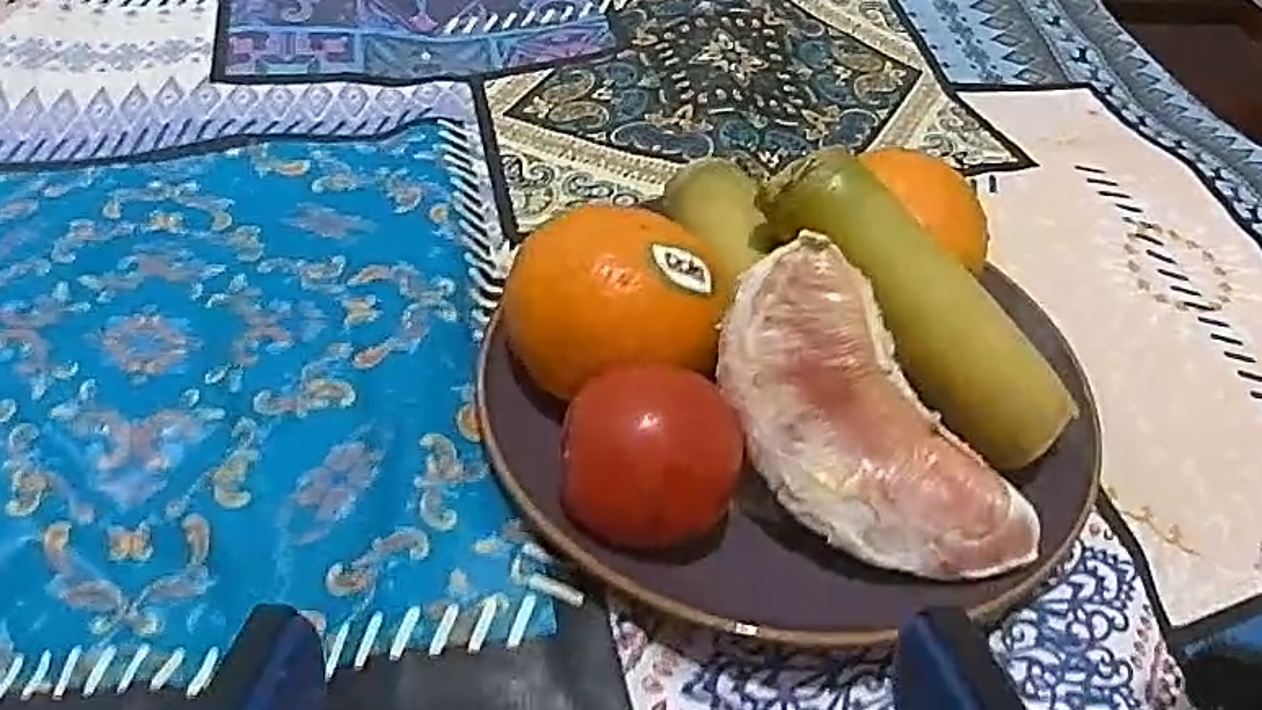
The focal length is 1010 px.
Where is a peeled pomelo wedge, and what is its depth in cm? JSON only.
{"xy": [851, 454], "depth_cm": 25.7}
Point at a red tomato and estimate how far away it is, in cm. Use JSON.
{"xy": [652, 433], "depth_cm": 24.7}
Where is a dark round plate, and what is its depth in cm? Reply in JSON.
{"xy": [769, 580], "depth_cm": 26.2}
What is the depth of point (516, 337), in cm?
28.9
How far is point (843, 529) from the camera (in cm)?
25.5
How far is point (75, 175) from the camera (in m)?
0.379
